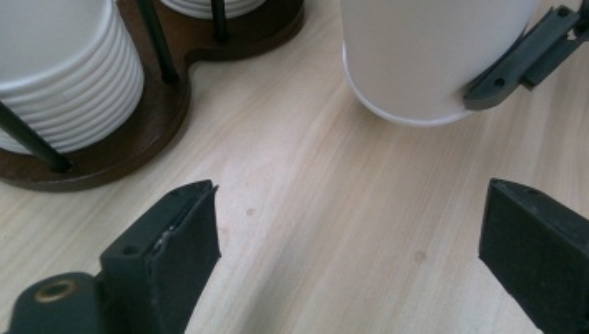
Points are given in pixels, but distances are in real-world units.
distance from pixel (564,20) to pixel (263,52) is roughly 5.9 in
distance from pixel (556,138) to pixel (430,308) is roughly 5.5 in
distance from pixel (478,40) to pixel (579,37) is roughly 1.6 in
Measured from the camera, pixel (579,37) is 4.5 in away.
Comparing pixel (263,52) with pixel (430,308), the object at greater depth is pixel (263,52).
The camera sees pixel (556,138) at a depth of 8.3 in.
